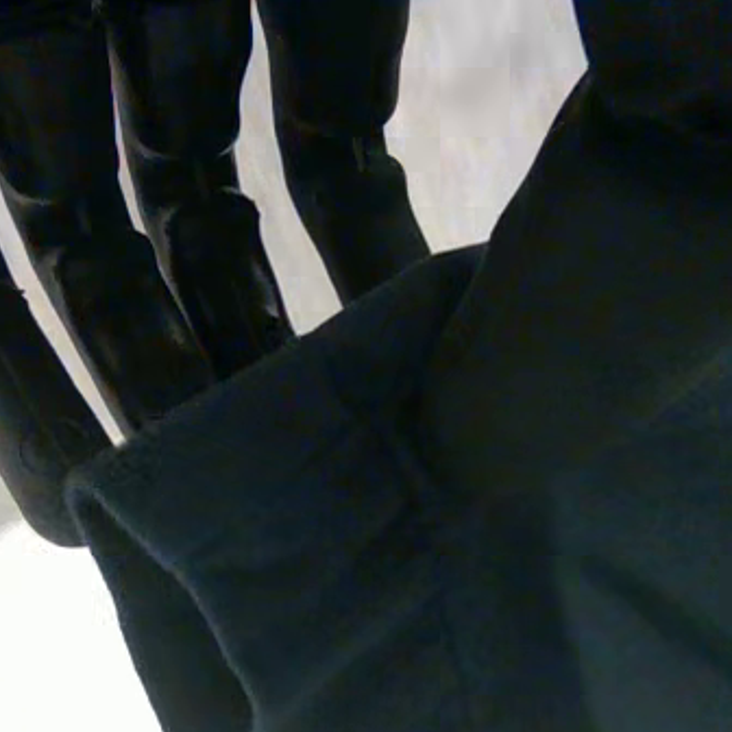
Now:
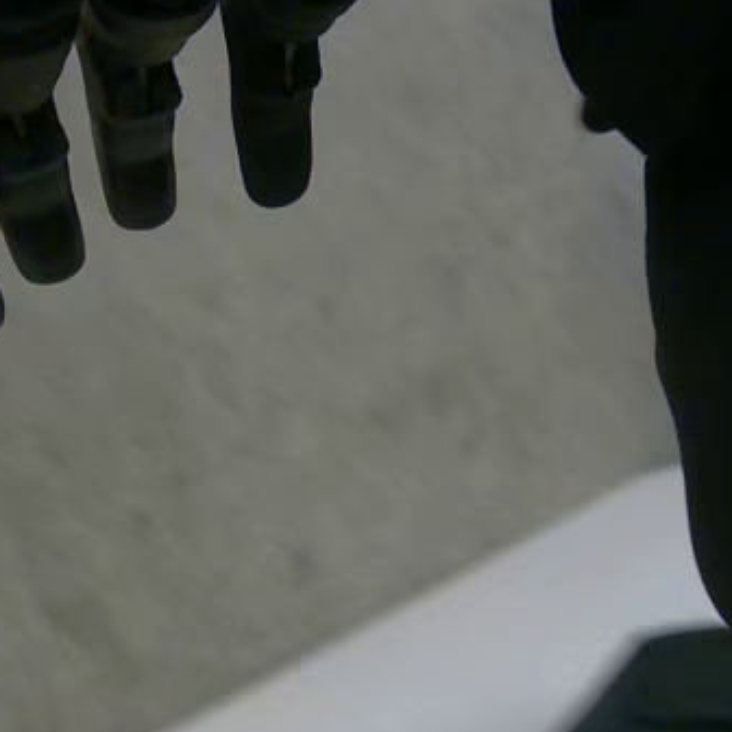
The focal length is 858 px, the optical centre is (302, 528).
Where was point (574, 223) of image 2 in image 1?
out of view
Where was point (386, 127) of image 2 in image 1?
out of view
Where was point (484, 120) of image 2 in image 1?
out of view
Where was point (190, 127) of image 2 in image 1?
out of view
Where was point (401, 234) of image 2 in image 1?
out of view
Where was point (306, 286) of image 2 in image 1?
out of view
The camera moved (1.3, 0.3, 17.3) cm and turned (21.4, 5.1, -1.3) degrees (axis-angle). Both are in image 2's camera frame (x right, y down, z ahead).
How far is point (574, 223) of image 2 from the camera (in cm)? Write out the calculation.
In image 1: out of view, so can't triangulate
Estimated depth ~ 85.2 cm
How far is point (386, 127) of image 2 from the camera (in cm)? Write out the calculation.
In image 1: out of view, so can't triangulate
Estimated depth ~ 73.1 cm
